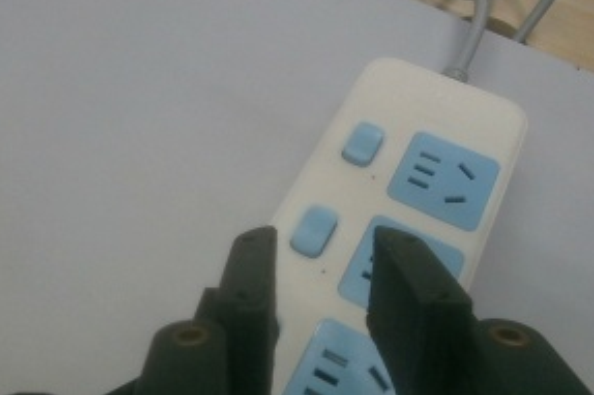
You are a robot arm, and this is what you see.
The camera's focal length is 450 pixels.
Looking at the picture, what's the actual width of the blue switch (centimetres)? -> around 1.2 cm
